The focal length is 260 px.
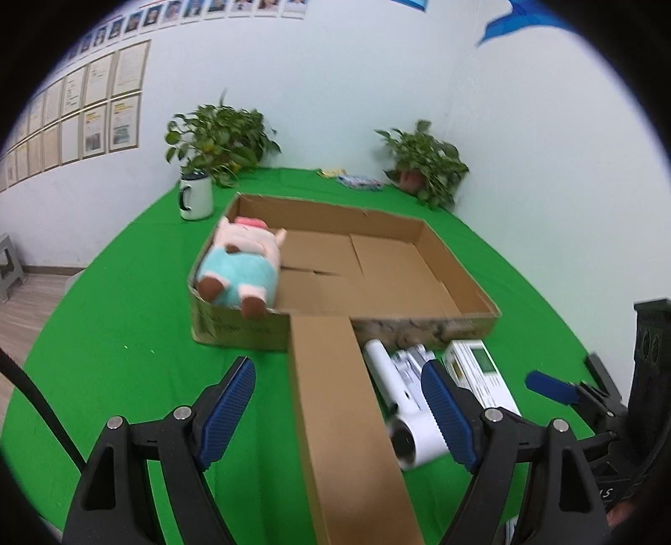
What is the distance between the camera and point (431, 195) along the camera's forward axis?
98.9 cm

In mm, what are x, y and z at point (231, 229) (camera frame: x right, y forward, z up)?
(-130, 294, 74)

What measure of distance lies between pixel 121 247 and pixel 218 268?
1.183ft

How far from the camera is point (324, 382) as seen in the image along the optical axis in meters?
0.18

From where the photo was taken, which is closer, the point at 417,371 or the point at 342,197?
the point at 417,371

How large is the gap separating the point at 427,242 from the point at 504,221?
18.47 inches

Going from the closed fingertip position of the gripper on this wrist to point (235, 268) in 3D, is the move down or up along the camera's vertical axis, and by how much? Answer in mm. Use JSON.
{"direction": "up", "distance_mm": 55}

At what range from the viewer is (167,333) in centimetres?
27.1

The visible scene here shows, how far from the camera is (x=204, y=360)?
0.841 ft

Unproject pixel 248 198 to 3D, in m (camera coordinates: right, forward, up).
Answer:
(-0.182, 0.484, 0.184)

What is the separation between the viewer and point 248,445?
0.19 metres

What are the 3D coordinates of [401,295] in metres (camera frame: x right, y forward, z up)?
(0.107, 0.420, -0.011)

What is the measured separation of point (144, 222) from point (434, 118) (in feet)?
4.21

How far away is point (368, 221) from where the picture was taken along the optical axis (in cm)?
55.3

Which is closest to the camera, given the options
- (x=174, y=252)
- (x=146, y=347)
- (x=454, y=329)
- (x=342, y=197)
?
(x=146, y=347)

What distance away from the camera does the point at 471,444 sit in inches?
2.39

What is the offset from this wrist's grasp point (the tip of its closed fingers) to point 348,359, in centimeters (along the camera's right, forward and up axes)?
(0.9, 7.0, -2.2)

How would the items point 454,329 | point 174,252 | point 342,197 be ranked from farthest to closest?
point 342,197, point 174,252, point 454,329

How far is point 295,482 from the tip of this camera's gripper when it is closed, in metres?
0.14

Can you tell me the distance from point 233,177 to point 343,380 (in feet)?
2.95

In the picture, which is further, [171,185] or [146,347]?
[171,185]

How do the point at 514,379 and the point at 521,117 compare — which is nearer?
the point at 514,379

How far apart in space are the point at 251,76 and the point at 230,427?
4.069 feet

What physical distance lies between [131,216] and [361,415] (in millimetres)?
1497

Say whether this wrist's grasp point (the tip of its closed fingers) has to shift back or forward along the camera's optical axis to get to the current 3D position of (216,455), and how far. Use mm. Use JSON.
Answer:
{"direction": "back", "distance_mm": 67}

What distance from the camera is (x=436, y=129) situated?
3.432 feet

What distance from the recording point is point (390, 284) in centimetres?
44.3
